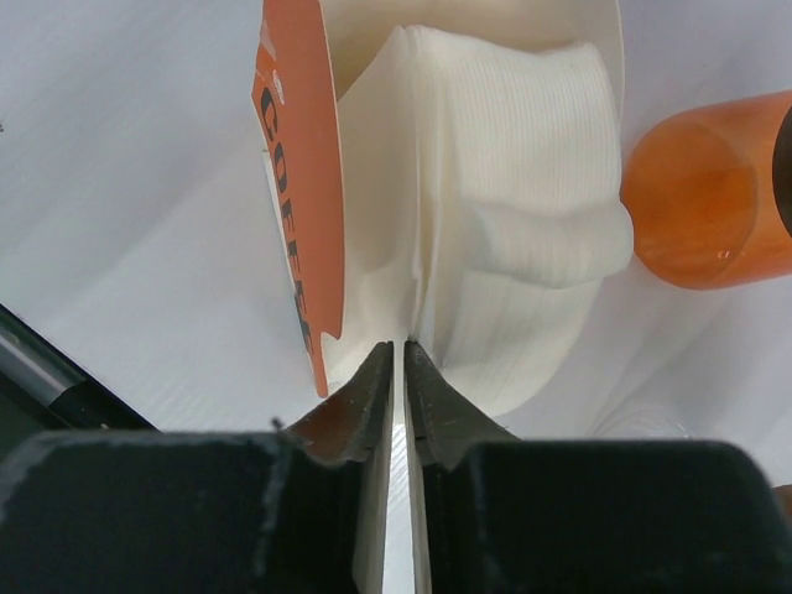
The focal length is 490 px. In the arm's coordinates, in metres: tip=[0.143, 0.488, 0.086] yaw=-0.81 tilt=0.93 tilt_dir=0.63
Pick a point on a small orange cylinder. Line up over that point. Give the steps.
Small orange cylinder: pixel (708, 176)
Going straight down, the gripper lands at: (397, 354)
Gap right in the image ≈ 0.133 m
Gap up in the image ≈ 0.068 m
Image right, in the arm's axes = (cos(yaw), sin(yaw)) = (cos(-0.81), sin(-0.81)) = (0.689, -0.724)
Image up, in the arm's axes = (-sin(yaw), cos(yaw)) = (0.724, 0.689)
Move = gap right × image right + gap up × image up = 0.133 × (0.689, -0.724) + 0.068 × (0.724, 0.689) = (0.141, -0.049) m
Target = tip + move = (0.143, 0.488) + (0.141, -0.049) = (0.284, 0.439) m
Distance to move = √(0.141² + (-0.049)²) = 0.149 m
Lined up before the move (within 0.02 m)? 0.149 ≥ 0.02, so no
